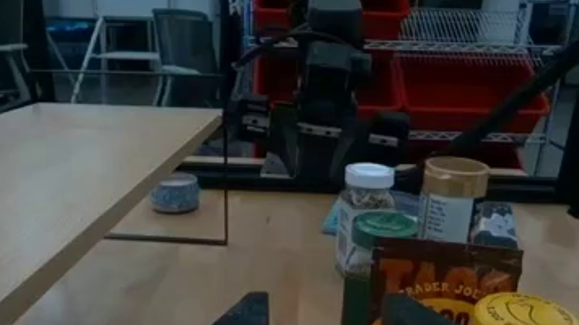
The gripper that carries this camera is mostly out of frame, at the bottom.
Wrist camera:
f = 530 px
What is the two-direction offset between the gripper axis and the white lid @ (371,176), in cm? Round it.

7 cm to the right; 6 cm down.

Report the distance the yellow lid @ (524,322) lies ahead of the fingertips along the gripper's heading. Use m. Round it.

0.11 m.

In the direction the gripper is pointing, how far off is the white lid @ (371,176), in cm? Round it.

36 cm.

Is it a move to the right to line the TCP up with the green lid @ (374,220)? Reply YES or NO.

YES.

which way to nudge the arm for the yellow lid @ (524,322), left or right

Right.

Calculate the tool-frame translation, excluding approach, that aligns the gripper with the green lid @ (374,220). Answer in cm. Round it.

5 cm to the right; 6 cm down.

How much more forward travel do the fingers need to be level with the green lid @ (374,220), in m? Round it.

0.24 m.

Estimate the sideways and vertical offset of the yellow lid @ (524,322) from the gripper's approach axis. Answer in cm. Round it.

10 cm to the right; 7 cm down.

